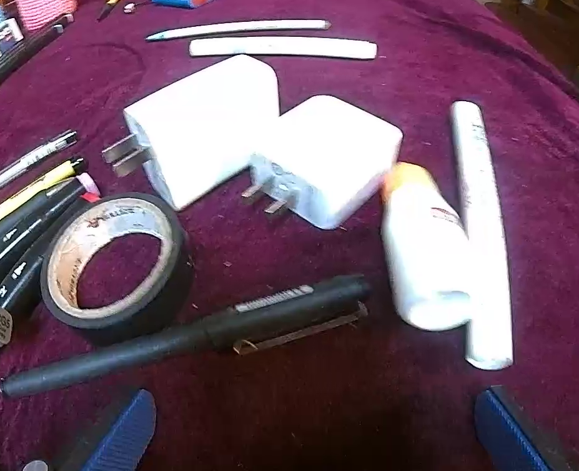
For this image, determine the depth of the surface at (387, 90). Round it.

9 in

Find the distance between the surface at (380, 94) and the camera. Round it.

8 in

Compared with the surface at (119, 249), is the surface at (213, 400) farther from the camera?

nope

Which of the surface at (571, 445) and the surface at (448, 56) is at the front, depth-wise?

the surface at (571, 445)

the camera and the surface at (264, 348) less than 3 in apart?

nope

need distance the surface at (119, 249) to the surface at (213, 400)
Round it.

3 in

